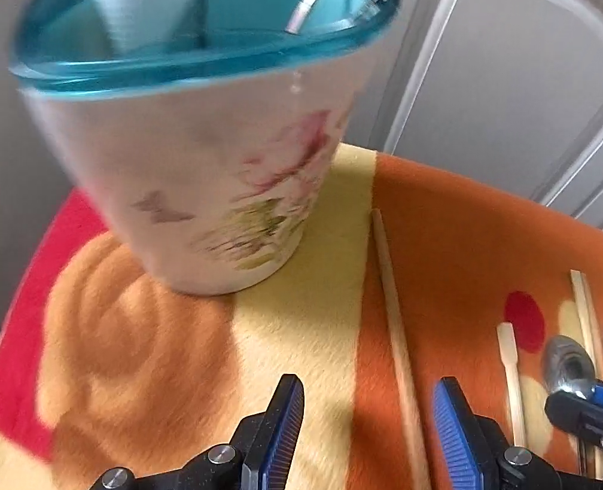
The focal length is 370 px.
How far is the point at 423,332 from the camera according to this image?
0.158 metres

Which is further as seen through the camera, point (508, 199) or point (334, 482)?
point (508, 199)

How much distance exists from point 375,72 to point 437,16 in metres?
0.114

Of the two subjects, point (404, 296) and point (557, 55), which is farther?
point (557, 55)

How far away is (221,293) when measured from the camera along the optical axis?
161 mm

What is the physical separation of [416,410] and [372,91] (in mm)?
437

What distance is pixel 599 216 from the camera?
1.651 ft

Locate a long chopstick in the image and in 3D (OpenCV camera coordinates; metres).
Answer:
(402, 351), at (0.043, 0.046, 0.150)

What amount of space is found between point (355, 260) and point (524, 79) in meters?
0.393

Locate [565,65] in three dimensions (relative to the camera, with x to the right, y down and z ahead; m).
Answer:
(0.312, -0.245, 0.336)

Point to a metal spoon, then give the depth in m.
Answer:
(567, 360), 0.138 m

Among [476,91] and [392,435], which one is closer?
[392,435]

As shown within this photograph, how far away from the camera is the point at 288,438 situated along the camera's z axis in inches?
3.61

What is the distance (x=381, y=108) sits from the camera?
0.488 metres

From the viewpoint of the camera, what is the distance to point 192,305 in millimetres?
158

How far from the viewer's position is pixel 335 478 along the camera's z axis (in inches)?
4.72

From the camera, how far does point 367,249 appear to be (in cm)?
18.2

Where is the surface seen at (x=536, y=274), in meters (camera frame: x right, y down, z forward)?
(0.136, 0.014, 0.183)

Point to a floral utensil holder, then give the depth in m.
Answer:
(205, 189), 0.094 m

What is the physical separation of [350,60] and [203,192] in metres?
0.049
